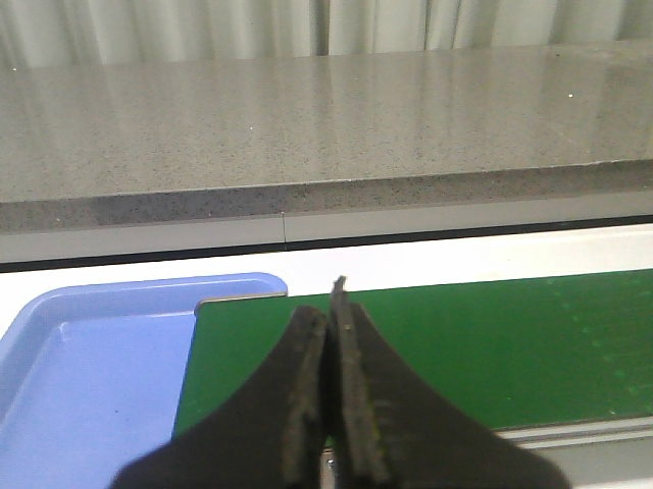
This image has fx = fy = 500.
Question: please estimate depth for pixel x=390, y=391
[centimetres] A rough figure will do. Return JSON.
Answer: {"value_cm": 8}

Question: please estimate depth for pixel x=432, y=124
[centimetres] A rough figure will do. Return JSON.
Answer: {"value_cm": 72}

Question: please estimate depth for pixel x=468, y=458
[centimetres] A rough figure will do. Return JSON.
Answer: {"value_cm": 6}

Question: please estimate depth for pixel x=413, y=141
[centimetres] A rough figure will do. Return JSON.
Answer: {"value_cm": 67}

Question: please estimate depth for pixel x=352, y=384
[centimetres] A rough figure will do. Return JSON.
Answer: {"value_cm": 8}

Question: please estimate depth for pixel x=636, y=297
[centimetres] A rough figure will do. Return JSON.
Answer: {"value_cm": 41}

